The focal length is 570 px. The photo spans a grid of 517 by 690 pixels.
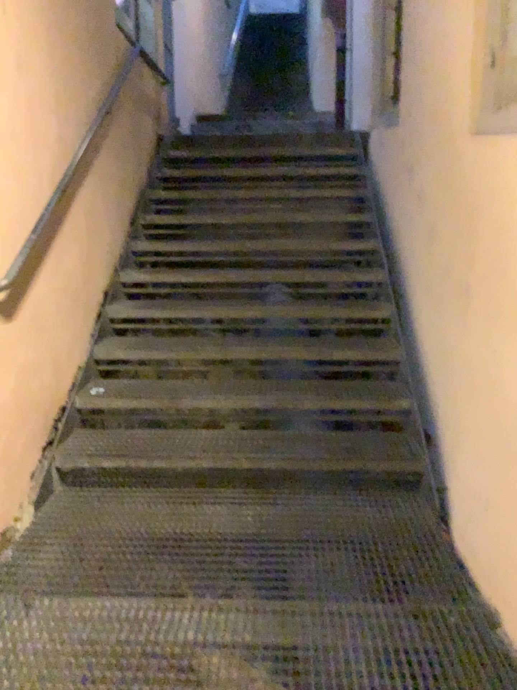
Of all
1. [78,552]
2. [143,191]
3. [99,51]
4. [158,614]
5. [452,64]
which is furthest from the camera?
[143,191]

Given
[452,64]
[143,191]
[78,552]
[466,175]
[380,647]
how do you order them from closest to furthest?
[380,647] < [78,552] < [466,175] < [452,64] < [143,191]

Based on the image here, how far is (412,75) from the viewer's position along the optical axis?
10.9 feet

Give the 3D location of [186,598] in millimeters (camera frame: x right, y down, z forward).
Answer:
(-228, 831, 1808)

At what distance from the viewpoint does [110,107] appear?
3.53m

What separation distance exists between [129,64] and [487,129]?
2.84 metres

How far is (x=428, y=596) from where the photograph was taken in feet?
5.95

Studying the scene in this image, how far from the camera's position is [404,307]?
3.42 metres

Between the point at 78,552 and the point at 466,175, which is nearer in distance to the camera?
the point at 78,552

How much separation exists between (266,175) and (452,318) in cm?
239

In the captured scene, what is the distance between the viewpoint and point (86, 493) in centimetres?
248

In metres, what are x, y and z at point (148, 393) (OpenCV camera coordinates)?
(-0.54, 0.28, 2.79)

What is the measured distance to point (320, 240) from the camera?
145 inches

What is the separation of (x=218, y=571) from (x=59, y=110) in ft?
7.21

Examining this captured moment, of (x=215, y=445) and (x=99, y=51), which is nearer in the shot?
(x=215, y=445)

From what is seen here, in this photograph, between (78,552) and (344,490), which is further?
(344,490)

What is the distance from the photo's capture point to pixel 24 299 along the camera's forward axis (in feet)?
7.62

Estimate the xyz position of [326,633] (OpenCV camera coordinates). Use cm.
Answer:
(20, 86, 166)

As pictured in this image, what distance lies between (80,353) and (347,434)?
1412mm

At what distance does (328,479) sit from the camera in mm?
2531

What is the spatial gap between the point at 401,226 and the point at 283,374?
117 centimetres

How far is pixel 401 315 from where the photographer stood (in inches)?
134

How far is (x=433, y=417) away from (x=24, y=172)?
2.10 meters
